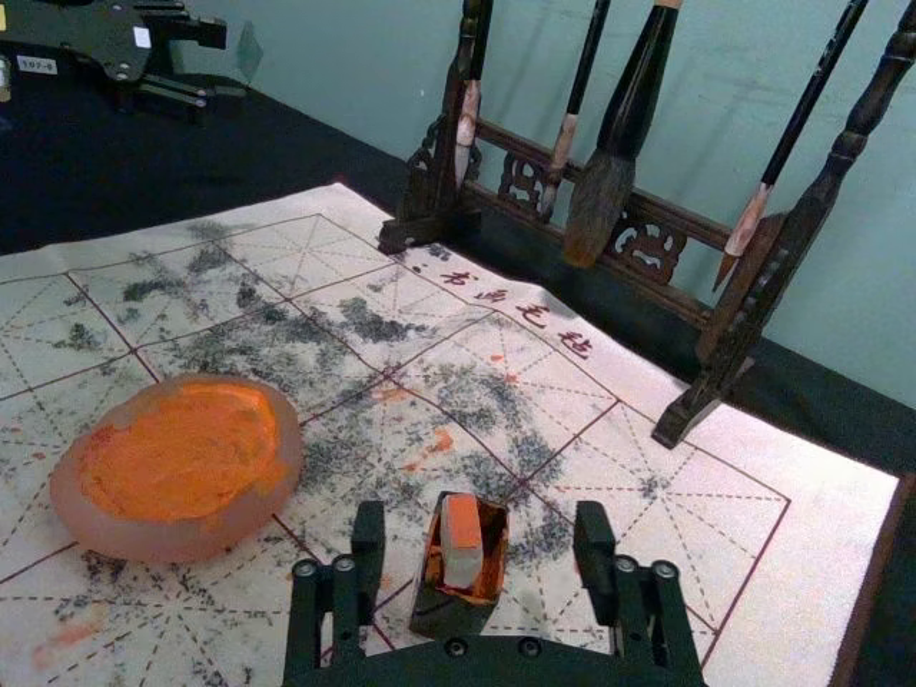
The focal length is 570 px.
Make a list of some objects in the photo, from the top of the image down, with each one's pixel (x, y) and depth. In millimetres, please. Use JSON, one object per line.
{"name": "calligraphy brush", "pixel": [467, 123], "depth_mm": 393}
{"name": "calligraphy brush", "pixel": [560, 156], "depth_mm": 347}
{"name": "calligraphy brush", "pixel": [600, 195], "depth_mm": 317}
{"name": "dark wooden brush stand", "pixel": [644, 249], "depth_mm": 340}
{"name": "white calligraphy felt mat", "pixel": [420, 374], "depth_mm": 326}
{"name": "orange ink paste dish", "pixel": [189, 467], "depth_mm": 237}
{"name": "small dark open box", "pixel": [440, 610], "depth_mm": 191}

